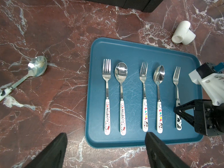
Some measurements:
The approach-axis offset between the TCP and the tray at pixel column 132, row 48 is 0.241 meters.
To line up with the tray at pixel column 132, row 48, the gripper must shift right.
